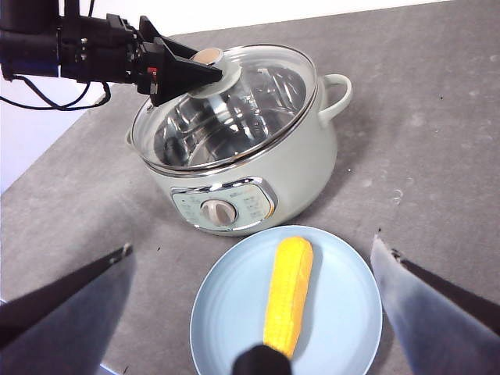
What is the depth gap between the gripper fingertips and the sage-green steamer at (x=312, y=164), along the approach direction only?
0.270 m

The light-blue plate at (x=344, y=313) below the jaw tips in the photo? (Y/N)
Y

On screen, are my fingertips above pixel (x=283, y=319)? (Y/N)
Y

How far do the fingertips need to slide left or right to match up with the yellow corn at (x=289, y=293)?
right: 0.034 m

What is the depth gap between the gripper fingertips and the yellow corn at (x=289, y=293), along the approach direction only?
0.174 m

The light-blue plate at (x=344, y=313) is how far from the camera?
0.352 m

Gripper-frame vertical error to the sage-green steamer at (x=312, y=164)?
down: 0.050 m

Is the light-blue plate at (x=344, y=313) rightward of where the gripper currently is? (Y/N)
Y

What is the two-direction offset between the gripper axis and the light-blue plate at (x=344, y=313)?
right: 0.088 m; down: 0.173 m

